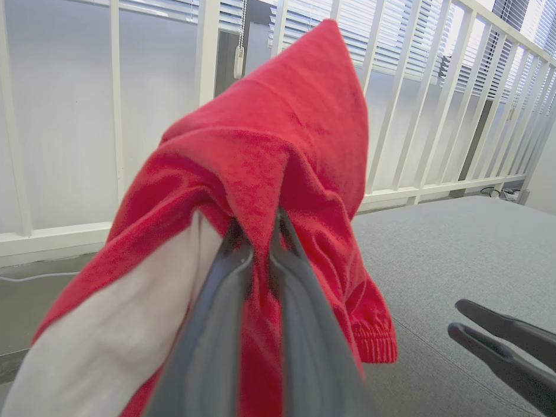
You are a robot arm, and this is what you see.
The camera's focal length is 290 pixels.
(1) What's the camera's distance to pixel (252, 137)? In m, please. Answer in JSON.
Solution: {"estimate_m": 0.08}
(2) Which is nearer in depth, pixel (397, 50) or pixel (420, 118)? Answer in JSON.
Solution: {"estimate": "pixel (397, 50)"}
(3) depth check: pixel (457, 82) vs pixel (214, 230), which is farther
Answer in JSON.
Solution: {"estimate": "pixel (457, 82)"}
